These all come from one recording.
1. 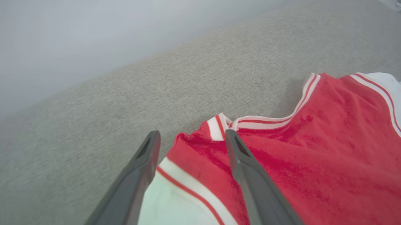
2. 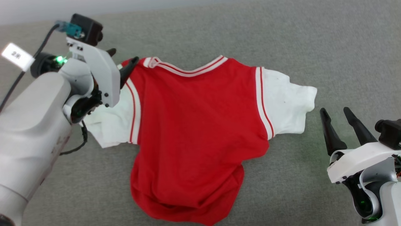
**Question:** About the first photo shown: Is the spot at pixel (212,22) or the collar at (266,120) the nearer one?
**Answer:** collar at (266,120)

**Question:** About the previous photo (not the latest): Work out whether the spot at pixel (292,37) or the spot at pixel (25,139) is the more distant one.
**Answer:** spot at pixel (292,37)

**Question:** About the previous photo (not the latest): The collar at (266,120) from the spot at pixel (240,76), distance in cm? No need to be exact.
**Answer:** 8

